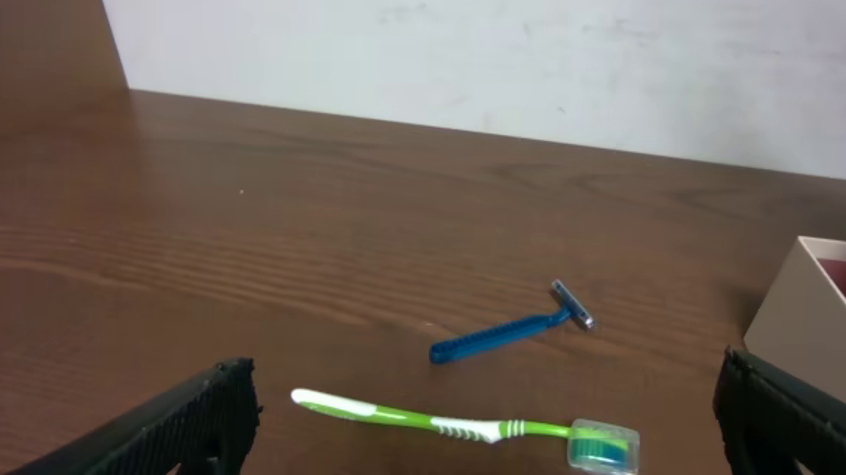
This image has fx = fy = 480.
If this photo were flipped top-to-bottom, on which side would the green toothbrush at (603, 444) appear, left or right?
Right.
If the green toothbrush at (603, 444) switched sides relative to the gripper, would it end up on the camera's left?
Yes.
